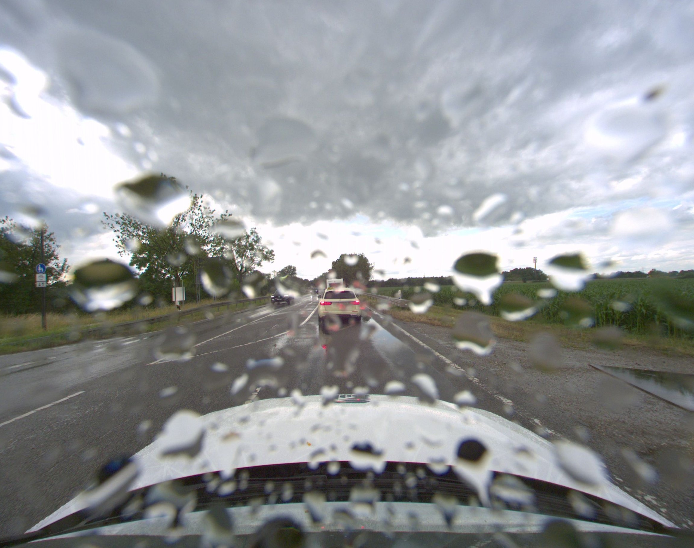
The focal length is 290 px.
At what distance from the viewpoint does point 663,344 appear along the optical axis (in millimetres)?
8046

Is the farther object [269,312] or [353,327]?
[269,312]

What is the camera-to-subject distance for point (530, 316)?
15657mm

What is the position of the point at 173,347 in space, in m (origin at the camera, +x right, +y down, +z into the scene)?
(-4.85, 2.03, 7.92)

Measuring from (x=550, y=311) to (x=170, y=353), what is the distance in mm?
15915

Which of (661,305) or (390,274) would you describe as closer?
(661,305)

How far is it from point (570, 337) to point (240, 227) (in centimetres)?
3807

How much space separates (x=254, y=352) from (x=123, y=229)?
2558 centimetres

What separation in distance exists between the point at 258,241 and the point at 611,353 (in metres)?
39.6

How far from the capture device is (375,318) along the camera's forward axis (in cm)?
1289

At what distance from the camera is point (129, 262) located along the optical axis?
4212 centimetres

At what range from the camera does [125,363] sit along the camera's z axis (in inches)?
248

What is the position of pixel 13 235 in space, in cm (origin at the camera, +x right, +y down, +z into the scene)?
(-3273, -376, 2785)

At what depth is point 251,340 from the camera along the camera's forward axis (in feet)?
27.8

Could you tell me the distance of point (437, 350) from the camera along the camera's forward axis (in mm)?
6744

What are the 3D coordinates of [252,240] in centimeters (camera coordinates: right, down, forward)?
(-1422, -488, 4326)

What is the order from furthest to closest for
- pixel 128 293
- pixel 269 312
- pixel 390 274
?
pixel 128 293 > pixel 269 312 > pixel 390 274

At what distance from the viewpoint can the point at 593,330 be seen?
1070cm

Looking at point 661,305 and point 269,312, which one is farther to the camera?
point 269,312

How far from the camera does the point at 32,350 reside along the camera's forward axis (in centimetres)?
871

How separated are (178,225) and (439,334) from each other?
28150 mm

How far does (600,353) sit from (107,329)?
16.5 meters

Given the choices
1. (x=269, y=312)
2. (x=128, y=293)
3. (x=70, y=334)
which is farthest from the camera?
(x=128, y=293)
